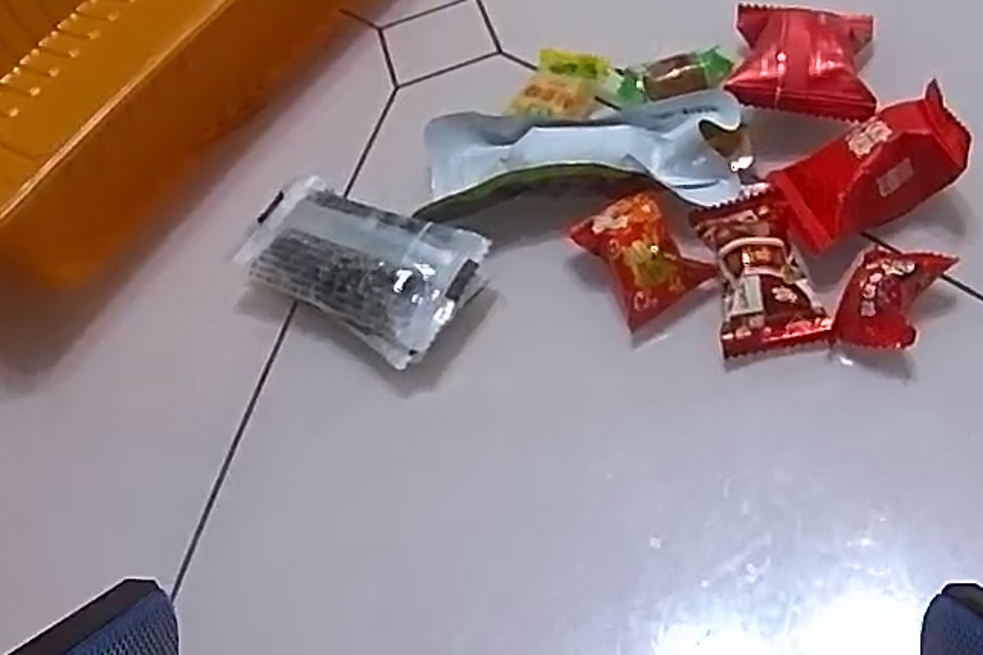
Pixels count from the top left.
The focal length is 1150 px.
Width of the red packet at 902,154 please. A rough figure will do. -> Somewhere near 0.03 metres.
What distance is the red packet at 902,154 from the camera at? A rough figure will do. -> Approximately 0.34 metres.
